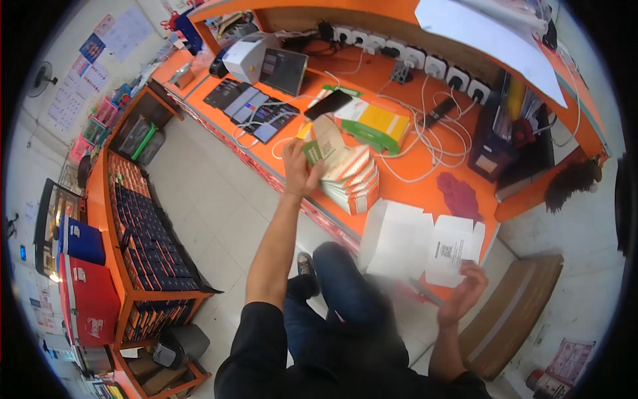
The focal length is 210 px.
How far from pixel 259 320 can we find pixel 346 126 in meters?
0.528

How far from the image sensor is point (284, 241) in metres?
0.412

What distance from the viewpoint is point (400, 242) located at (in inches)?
18.27

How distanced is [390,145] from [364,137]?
7.5cm

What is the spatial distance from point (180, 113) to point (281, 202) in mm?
2555

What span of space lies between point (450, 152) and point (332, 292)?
22.11 inches

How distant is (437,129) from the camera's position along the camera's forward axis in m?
0.534

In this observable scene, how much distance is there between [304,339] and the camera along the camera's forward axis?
1.736ft

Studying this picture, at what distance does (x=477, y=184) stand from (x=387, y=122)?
321mm

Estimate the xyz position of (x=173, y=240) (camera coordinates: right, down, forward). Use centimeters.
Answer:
(-125.3, 30.2, 140.5)

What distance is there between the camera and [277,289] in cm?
34.5

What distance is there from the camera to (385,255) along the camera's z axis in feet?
1.520

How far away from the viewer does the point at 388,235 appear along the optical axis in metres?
0.475

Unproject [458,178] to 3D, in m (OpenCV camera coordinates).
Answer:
(0.384, -0.074, 0.464)

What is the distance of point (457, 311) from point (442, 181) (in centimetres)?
34.5

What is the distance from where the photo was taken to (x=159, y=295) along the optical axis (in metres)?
0.855

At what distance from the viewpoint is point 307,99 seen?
25.18 inches

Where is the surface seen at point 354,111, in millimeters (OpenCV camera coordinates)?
(108, -289, 580)
